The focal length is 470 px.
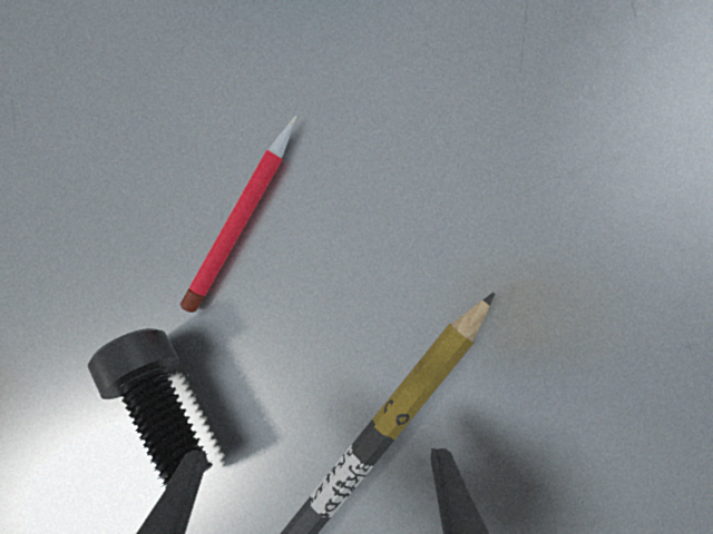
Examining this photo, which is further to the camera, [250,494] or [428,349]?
[250,494]

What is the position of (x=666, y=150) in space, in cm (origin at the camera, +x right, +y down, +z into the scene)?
(9.8, -3.7, 14.9)

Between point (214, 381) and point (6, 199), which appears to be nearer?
point (214, 381)

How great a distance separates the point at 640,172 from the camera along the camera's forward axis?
0.151 metres

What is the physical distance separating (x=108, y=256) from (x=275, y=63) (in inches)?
4.59

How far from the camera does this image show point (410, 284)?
172mm

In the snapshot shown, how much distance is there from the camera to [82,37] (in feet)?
0.779

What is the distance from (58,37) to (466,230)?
0.765 ft

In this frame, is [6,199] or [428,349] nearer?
[428,349]

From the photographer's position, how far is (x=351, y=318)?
0.178 m

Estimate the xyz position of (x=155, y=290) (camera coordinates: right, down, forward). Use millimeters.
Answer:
(-89, 11, 209)

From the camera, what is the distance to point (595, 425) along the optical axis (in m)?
0.149

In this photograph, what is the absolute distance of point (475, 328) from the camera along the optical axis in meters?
0.156

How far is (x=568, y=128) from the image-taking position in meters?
0.159

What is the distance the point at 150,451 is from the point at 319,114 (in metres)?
0.144

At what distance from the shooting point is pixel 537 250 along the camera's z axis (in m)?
0.159

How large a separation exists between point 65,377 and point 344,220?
0.155 meters
